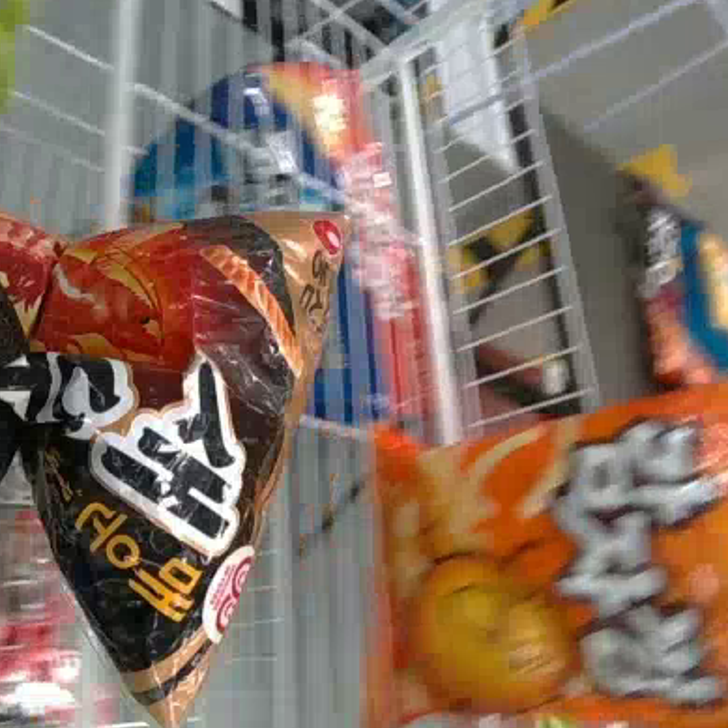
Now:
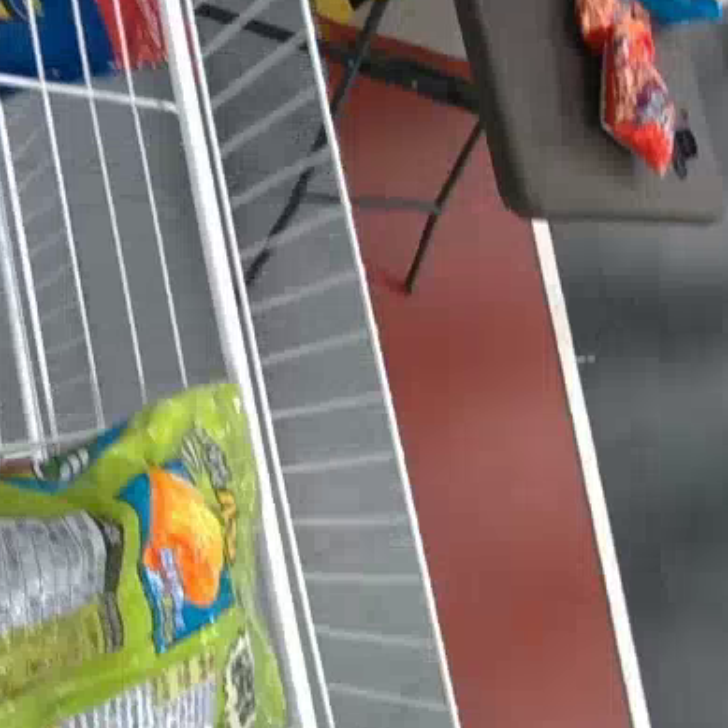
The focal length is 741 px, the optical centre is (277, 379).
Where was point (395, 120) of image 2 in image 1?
hidden
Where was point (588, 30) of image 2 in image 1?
[660, 372]
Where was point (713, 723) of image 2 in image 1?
out of view
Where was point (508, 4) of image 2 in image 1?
[600, 345]
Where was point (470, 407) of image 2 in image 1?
hidden
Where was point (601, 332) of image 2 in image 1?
hidden
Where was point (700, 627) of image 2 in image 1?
out of view
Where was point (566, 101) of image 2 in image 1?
hidden
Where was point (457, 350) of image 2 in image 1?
hidden
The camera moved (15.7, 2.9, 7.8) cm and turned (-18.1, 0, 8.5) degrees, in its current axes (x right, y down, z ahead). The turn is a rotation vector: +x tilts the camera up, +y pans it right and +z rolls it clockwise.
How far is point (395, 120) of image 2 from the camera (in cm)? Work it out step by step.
Same point in image 1: hidden, so can't triangulate
Estimated depth ≈ 202.2 cm
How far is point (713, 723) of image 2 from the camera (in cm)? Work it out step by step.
Same point in image 1: out of view, so can't triangulate
Estimated depth ≈ 268.2 cm
